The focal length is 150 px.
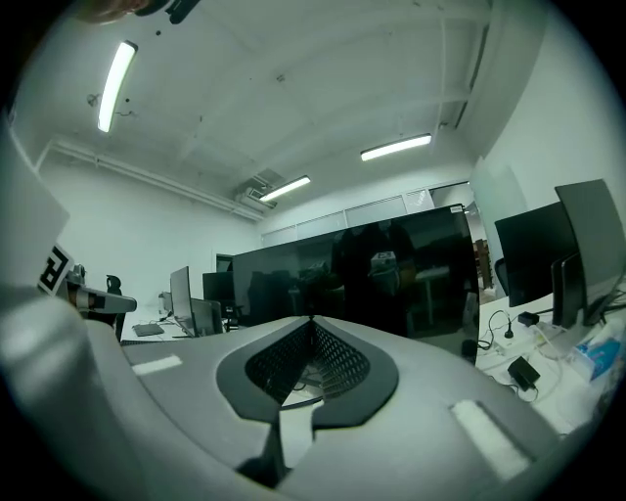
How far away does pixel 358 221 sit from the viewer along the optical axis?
9.030ft

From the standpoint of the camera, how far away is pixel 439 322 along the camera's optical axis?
0.195 metres

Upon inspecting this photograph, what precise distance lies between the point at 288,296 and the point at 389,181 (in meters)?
3.023

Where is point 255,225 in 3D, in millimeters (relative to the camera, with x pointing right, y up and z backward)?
(-1677, 599, -4063)

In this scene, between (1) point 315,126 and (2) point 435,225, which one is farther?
(1) point 315,126

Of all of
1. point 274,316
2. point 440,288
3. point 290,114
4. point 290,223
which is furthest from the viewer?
point 290,223

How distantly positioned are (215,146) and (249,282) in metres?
2.964

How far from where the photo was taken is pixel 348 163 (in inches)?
115.87

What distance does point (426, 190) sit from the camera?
223.0 centimetres

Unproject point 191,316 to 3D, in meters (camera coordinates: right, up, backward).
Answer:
(-0.585, -0.334, -0.545)

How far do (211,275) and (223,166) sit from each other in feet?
8.874

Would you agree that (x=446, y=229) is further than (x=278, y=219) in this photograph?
No

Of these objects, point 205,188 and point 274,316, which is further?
point 205,188

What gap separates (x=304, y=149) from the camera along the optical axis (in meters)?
2.727

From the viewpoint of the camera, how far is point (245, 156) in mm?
2545

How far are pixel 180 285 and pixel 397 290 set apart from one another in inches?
38.19

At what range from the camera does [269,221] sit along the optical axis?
3.807 metres

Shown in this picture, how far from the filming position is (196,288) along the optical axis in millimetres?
2296

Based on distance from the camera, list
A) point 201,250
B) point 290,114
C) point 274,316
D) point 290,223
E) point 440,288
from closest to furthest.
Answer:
point 440,288 < point 274,316 < point 290,114 < point 201,250 < point 290,223

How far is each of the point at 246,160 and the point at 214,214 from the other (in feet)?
4.602

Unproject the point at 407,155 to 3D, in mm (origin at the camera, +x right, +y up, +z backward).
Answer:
(1881, 1844, -2417)

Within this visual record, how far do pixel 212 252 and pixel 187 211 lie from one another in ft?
3.280

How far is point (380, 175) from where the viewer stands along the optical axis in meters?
2.645
